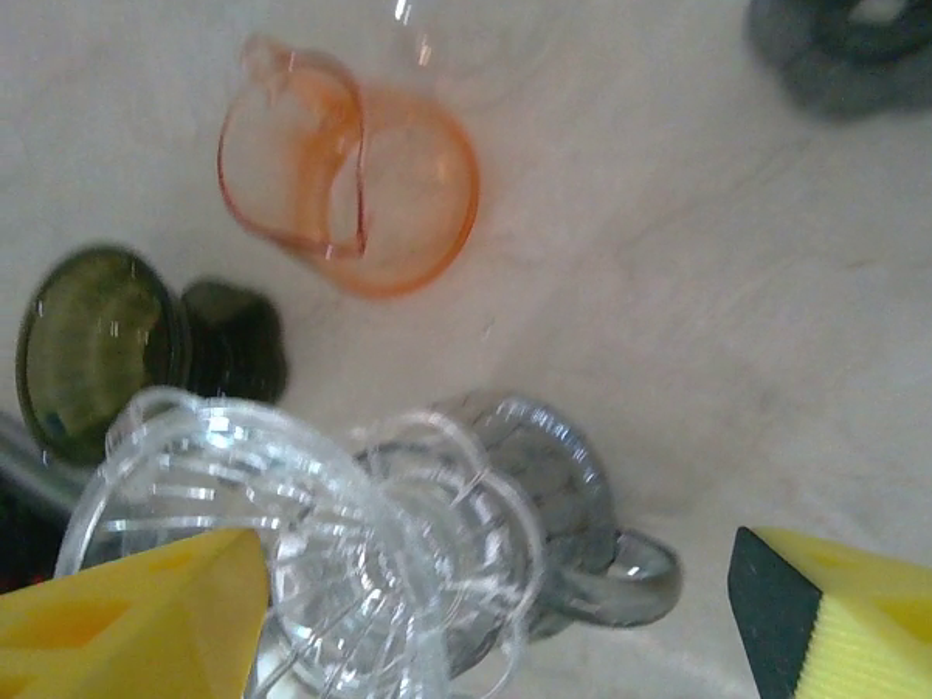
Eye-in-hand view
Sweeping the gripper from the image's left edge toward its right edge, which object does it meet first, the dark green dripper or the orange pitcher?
the dark green dripper
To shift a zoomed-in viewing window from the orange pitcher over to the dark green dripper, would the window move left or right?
left
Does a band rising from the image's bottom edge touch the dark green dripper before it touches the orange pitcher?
yes
